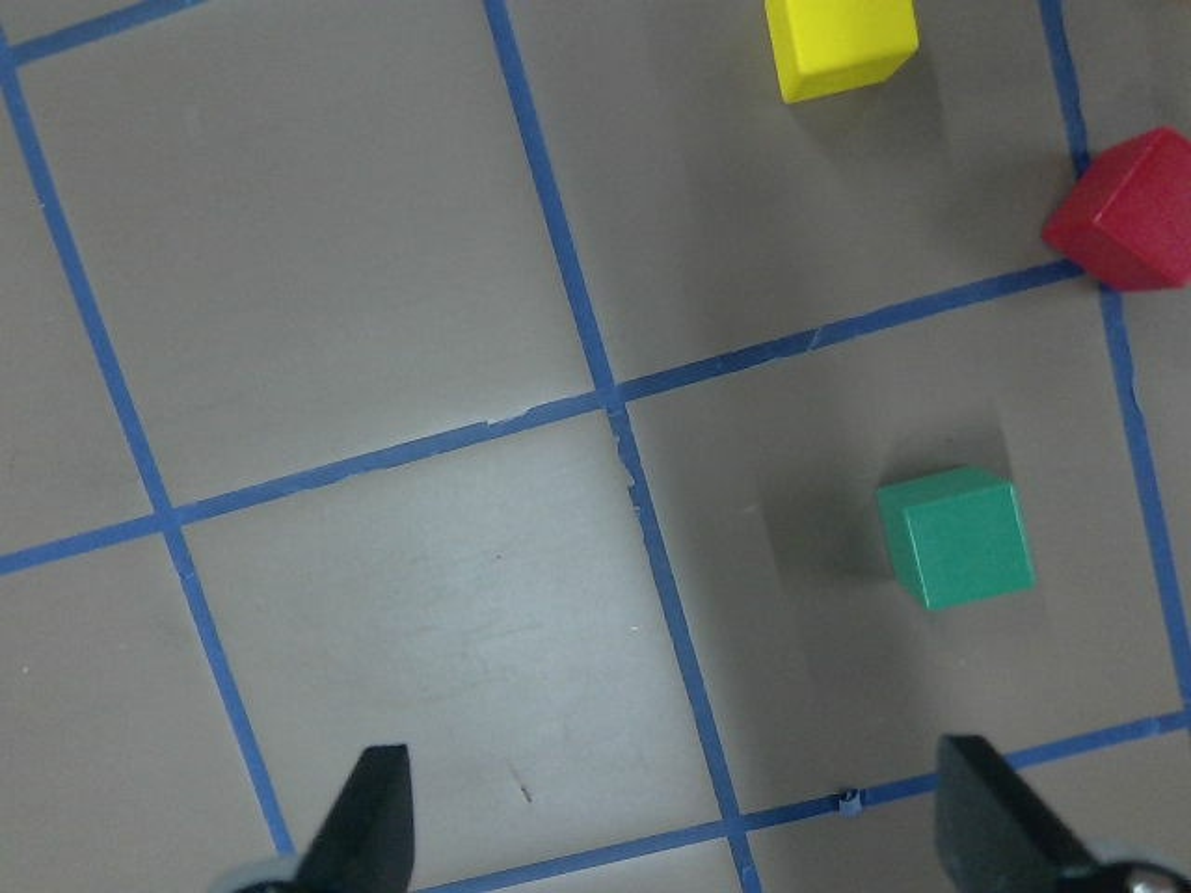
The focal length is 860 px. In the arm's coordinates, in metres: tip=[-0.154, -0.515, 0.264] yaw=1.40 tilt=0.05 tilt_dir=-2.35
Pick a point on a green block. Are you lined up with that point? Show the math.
Green block: at (959, 540)
Where the gripper would land: (652, 518)
Gap right in the image ≈ 0.134 m
Gap up in the image ≈ -0.003 m
Image right, in the arm's axes = (cos(yaw), sin(yaw)) = (cos(1.40), sin(1.40)) = (0.170, 0.985)
Image up, in the arm's axes = (-sin(yaw), cos(yaw)) = (-0.985, 0.170)
Move = gap right × image right + gap up × image up = 0.134 × (0.170, 0.985) + (-0.003) × (-0.985, 0.170) = (0.026, 0.131) m
New position = tip + move = (-0.154, -0.515) + (0.026, 0.131) = (-0.128, -0.384) m
Distance to move = √(0.026² + 0.131²) = 0.134 m
Lined up (within 0.02 m)? 0.134 ≥ 0.02, so no
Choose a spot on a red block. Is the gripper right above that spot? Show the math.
Red block: at (1123, 213)
Where the gripper would land: (652, 518)
Gap right in the image ≈ 0.196 m
Gap up in the image ≈ 0.134 m
Image right, in the arm's axes = (cos(yaw), sin(yaw)) = (cos(1.40), sin(1.40)) = (0.170, 0.985)
Image up, in the arm's axes = (-sin(yaw), cos(yaw)) = (-0.985, 0.170)
Move = gap right × image right + gap up × image up = 0.196 × (0.170, 0.985) + 0.134 × (-0.985, 0.170) = (-0.099, 0.216) m
New position = tip + move = (-0.154, -0.515) + (-0.099, 0.216) = (-0.253, -0.299) m
Distance to move = √((-0.099)² + 0.216²) = 0.238 m
Lined up (within 0.02 m)? 0.238 ≥ 0.02, so no
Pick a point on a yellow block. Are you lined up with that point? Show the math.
Yellow block: at (845, 45)
Where the gripper would land: (652, 518)
Gap right in the image ≈ 0.081 m
Gap up in the image ≈ 0.204 m
Image right, in the arm's axes = (cos(yaw), sin(yaw)) = (cos(1.40), sin(1.40)) = (0.170, 0.985)
Image up, in the arm's axes = (-sin(yaw), cos(yaw)) = (-0.985, 0.170)
Move = gap right × image right + gap up × image up = 0.081 × (0.170, 0.985) + 0.204 × (-0.985, 0.170) = (-0.187, 0.114) m
New position = tip + move = (-0.154, -0.515) + (-0.187, 0.114) = (-0.341, -0.401) m
Distance to move = √((-0.187)² + 0.114²) = 0.219 m
Lined up (within 0.02 m)? 0.219 ≥ 0.02, so no
